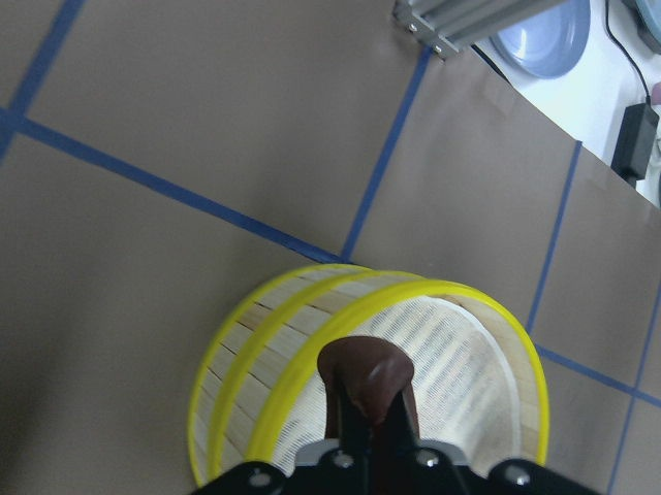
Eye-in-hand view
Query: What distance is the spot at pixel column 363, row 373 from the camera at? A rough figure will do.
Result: 15 centimeters.
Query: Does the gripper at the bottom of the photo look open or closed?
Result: Closed on something dark brown
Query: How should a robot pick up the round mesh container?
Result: Gently, by its rim
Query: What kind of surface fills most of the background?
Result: Grey tiles with blue lines
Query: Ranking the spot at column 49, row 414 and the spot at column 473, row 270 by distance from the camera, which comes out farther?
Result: The spot at column 473, row 270.
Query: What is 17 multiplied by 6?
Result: 17 multiplied by 6 is 102.
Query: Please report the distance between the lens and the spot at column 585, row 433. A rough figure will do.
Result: 56 centimeters.
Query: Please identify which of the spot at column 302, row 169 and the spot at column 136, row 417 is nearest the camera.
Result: The spot at column 136, row 417.
